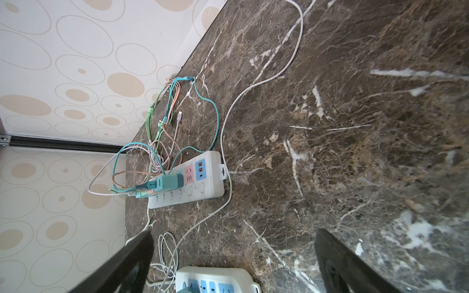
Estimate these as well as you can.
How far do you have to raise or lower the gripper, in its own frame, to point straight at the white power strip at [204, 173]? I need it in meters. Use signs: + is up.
-0.091
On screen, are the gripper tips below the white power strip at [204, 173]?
Yes
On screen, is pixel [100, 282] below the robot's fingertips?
Yes
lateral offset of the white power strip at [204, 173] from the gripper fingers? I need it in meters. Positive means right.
-0.051
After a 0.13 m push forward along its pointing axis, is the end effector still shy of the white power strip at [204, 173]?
Yes
